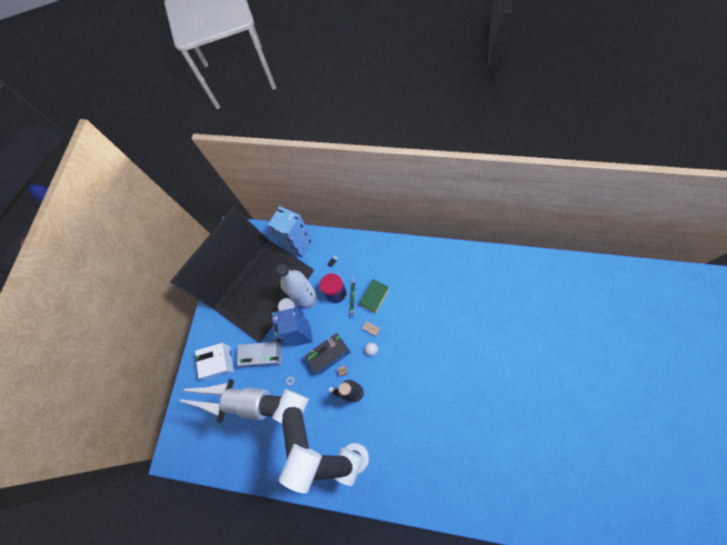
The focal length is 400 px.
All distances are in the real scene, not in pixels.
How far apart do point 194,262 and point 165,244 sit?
26.2 centimetres

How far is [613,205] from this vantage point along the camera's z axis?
1271 mm

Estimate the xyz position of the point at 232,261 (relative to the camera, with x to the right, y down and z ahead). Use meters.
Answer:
(-0.449, -0.039, 1.359)

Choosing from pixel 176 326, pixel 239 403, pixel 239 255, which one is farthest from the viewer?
pixel 176 326

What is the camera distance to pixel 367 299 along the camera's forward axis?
130.5 centimetres

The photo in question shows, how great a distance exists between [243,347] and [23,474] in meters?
0.60

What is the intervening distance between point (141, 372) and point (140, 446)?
27.9 cm

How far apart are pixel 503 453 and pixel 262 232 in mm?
1048

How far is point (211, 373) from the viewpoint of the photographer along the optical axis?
4.095ft

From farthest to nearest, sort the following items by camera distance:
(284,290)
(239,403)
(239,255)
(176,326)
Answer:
(176,326), (239,255), (284,290), (239,403)

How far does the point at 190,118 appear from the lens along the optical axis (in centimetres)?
253.2

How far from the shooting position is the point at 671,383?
3.860ft

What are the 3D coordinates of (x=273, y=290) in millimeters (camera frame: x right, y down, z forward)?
(-313, 61, 1375)

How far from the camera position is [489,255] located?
1.36 m

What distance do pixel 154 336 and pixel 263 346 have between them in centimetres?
47.4

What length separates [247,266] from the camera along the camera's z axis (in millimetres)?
1410

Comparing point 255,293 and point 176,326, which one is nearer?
point 255,293

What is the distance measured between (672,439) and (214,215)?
222.6 centimetres

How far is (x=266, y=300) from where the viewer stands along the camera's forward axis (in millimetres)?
1365

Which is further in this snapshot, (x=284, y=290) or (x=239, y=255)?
(x=239, y=255)

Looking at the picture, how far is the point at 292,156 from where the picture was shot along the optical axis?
128.1cm

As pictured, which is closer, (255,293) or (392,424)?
(392,424)

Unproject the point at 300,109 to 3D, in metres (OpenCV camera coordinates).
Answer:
(-0.394, -1.017, 2.475)
